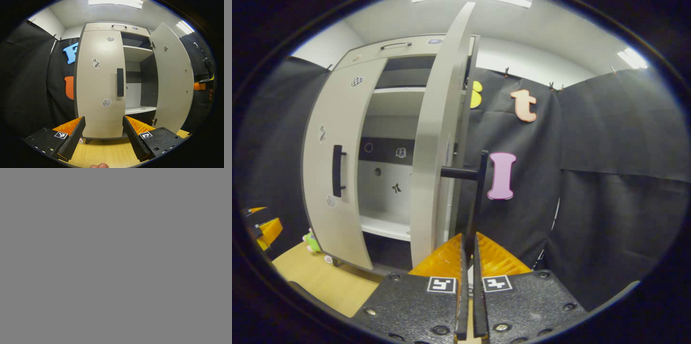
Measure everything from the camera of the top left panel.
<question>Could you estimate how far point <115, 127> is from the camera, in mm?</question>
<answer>349 millimeters</answer>
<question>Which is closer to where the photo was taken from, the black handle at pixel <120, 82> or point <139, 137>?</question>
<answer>point <139, 137></answer>
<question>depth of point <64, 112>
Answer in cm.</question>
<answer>65.2 centimeters</answer>
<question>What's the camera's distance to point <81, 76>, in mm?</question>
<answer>331 millimeters</answer>
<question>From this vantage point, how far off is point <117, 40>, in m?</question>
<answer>0.368 meters</answer>
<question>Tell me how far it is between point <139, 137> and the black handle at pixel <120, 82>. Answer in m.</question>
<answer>0.273 meters</answer>
